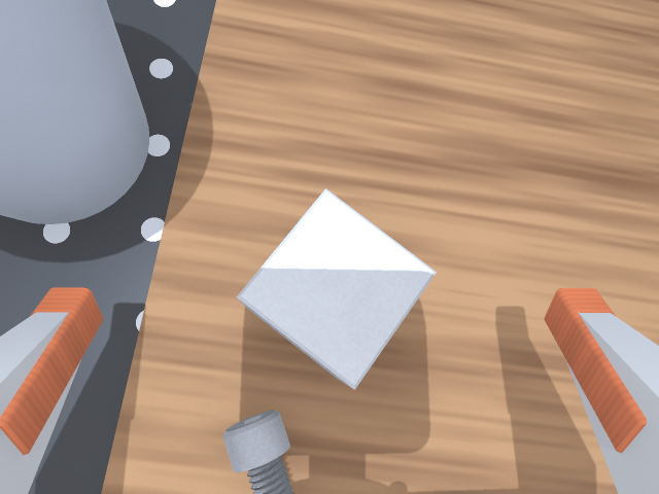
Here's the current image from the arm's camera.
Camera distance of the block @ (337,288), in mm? 98 millimetres
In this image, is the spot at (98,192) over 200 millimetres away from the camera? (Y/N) N
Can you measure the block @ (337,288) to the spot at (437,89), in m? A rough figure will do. 0.09 metres
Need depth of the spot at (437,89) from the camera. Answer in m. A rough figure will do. 0.15 metres
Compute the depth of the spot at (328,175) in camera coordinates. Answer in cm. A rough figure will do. 14 centimetres
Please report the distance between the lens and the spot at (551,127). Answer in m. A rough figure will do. 0.15 metres
